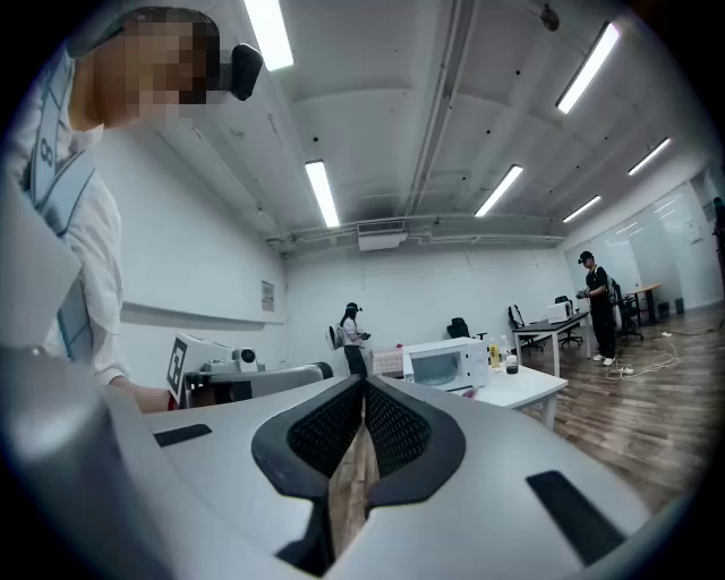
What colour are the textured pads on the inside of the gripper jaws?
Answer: Black
Which has the lower depth value, the surface at 252,253 or the microwave located at 445,365?
Answer: the microwave located at 445,365
Tell me how far into the scene the surface at 398,159 sits, measured from the camera.
Answer: 2.07 meters
Which is closer to the camera if you compare the surface at 517,223 and the surface at 212,207?
Answer: the surface at 212,207
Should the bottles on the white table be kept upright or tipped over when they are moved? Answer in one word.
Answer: Upright
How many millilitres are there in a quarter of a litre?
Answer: 250 millilitres
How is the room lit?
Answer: It is lit brightly by long strip lights on the ceiling.
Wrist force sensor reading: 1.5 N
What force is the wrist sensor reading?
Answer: The wrist sensor is reading a force of 1.5 N.
Between the surface at 236,206 and the microwave located at 445,365, what's the distance?
Answer: 3.13 meters
